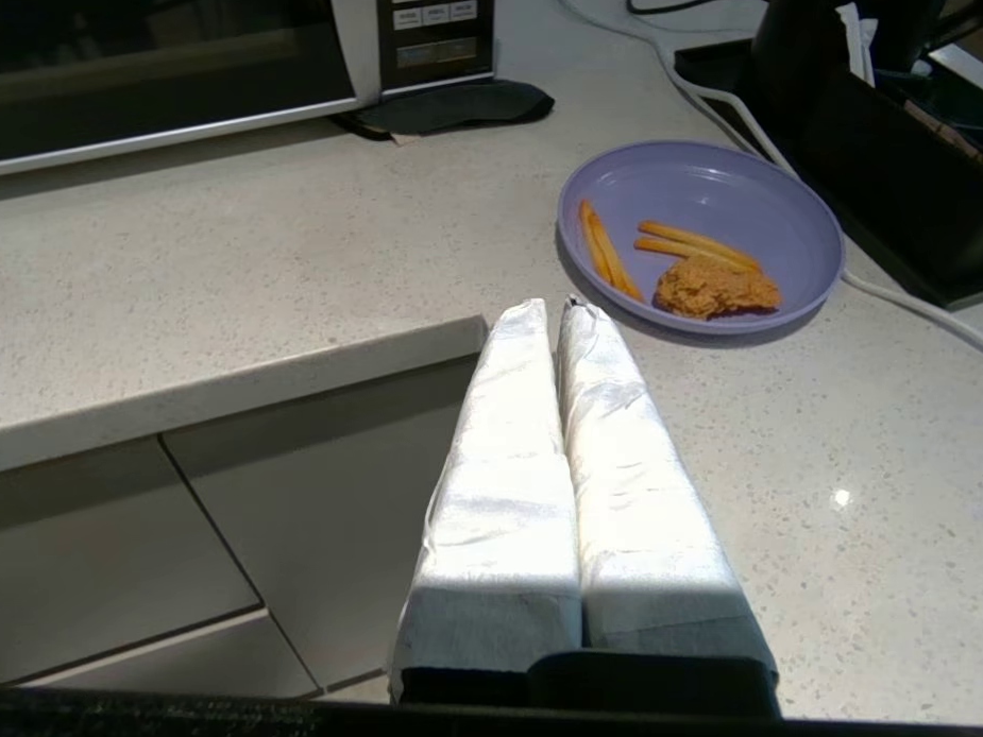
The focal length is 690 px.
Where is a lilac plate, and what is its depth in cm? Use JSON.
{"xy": [695, 186], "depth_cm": 53.5}
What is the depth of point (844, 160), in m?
0.512
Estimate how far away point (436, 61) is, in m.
0.561
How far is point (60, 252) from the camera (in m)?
0.481
